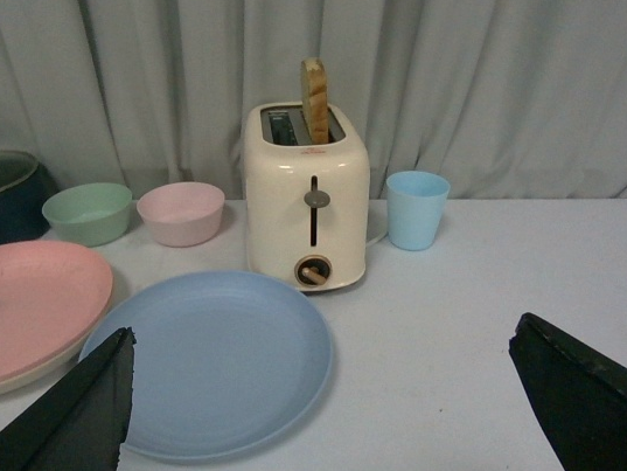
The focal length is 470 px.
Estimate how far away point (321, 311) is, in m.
0.500
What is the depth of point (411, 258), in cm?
58.0
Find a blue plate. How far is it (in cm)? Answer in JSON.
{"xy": [234, 354], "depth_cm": 43.8}
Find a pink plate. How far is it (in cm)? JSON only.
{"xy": [0, 314], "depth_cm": 48.9}
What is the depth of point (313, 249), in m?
0.477
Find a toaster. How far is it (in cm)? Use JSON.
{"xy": [306, 188], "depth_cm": 44.6}
